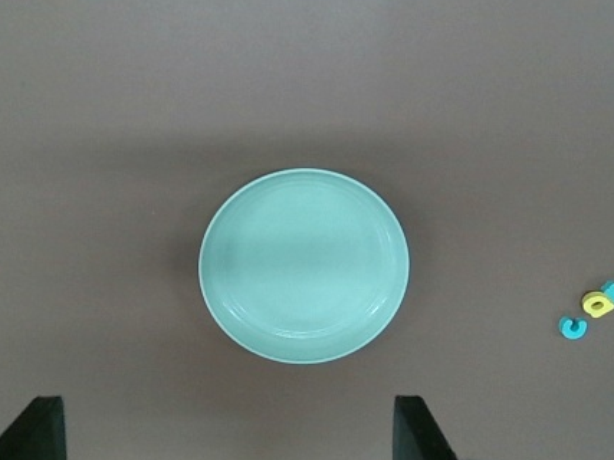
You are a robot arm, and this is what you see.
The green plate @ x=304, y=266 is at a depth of 21.7 inches.
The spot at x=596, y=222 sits 22.1 inches from the camera.
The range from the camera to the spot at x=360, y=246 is 21.6 inches.
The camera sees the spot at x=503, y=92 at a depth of 20.3 inches.
